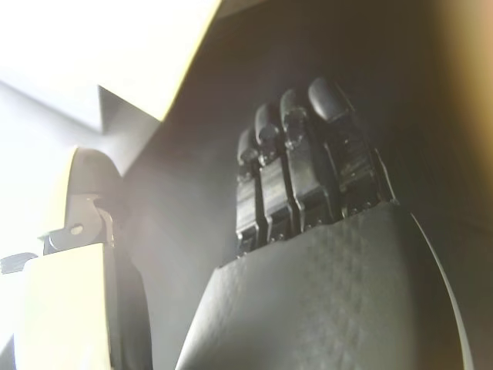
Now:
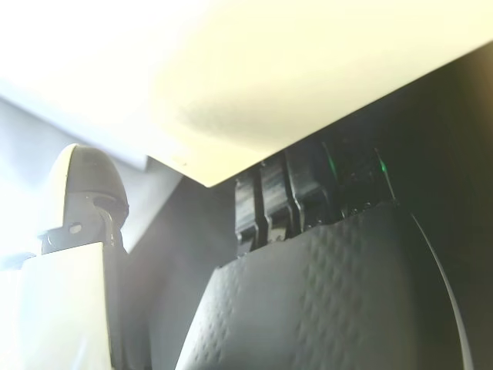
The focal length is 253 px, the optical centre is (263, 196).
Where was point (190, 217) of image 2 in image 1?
[156, 183]
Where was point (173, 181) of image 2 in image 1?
[137, 146]
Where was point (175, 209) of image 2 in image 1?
[139, 175]
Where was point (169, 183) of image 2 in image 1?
[132, 148]
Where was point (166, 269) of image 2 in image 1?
[129, 238]
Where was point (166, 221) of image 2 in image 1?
[129, 188]
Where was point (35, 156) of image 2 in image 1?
out of view
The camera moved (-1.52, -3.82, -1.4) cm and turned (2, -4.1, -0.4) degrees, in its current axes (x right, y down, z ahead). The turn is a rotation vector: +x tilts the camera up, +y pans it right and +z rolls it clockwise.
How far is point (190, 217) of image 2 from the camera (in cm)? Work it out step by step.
Same point in image 1: (156, 183)
Lens distortion: small
With the camera's turn undone = (156, 183) rotated by (-2, 4.1, 0.4) degrees = (177, 191)
Disparity in y = 191 - 217 = -26 px
Pixels from centre = 191 - 196 = -5 px
Depth = (focal length × move down - pixels from centre × move ahead) / disparity = (253 × (-3.82) - (-5) × (-1.4)) / (-26) = (-966.46 - 7) / (-26) = -973.46 / (-26) = 37.4 cm
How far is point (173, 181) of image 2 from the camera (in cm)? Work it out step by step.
Same point in image 1: (137, 146)
Lens distortion: small
With the camera's turn undone = (137, 146) rotated by (-2, 4.1, 0.4) degrees = (160, 156)
Disparity in y = 156 - 181 = -25 px
Pixels from centre = 156 - 196 = -40 px
Depth = (focal length × move down - pixels from centre × move ahead) / disparity = (253 × (-3.82) - (-40) × (-1.4)) / (-25) = (-966.46 - 56) / (-25) = -1022.46 / (-25) = 40.9 cm
